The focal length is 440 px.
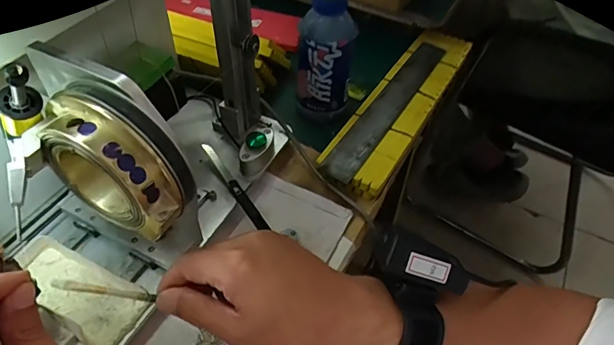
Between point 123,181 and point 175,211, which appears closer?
point 123,181

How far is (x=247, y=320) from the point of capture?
0.982 ft

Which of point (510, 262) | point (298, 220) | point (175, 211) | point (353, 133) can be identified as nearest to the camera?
point (175, 211)

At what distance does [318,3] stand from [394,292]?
319mm

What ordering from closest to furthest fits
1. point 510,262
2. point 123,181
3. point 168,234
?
point 123,181
point 168,234
point 510,262

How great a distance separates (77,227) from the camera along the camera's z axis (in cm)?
42.8

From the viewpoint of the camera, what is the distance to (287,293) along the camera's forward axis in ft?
0.977

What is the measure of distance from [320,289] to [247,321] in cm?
5.7

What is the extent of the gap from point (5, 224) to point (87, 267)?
0.355ft

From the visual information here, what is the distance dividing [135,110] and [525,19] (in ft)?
2.429

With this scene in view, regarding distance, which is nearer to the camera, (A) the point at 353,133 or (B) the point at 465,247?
(A) the point at 353,133

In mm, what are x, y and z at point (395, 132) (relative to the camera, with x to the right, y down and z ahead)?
(107, -49, 532)

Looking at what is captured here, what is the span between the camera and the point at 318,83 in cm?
52.8

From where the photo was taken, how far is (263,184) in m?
0.495

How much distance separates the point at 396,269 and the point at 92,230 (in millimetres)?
295

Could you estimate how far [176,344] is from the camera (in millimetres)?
384

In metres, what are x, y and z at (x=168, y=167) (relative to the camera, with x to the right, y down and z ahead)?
(-0.094, -0.003, 0.298)

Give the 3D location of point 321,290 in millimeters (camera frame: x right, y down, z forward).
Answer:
(10, 86, 318)

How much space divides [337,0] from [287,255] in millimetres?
296

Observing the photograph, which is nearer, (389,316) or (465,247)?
(389,316)

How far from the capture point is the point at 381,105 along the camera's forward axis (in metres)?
0.554

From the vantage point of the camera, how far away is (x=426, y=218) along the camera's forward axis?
1230 mm

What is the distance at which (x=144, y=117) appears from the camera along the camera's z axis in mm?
289
